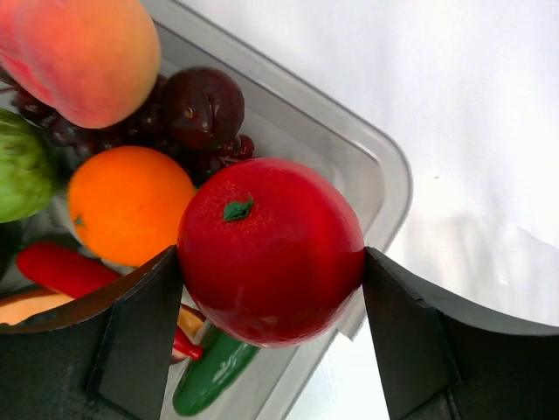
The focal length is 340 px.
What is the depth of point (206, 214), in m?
0.123
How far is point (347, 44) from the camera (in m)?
0.291
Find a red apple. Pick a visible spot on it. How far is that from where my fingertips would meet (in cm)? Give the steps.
Where the fingertips would meet: pixel (276, 257), depth ≈ 14.9 cm
Red apple: pixel (271, 262), depth ≈ 11.2 cm
Forward = object depth − fingertip depth = 11.2 − 14.9 = -3.7 cm
Right of the fingertips ≈ -0.1 cm
Down from the fingertips ≈ -0.3 cm
Straight-line distance = √(forward² + right² + down²) = √((-3.7)² + (-0.1)² + (-0.3)²) = 3.7 cm
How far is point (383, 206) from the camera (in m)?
0.222
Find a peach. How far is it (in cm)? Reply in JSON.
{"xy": [83, 52], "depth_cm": 15.4}
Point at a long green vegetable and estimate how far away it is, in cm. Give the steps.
Position in the image: (214, 372)
Opposite edges: (189, 365), (228, 386)
Size in the image = √((228 − 189)² + (386 − 365)²) = 44 px
True size ≈ 3.5 cm
Distance from the camera = focal length × true size / size in the image = 340 × 3.5 / 44 = 27.0 cm
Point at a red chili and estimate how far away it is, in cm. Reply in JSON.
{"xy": [61, 271], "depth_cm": 24.8}
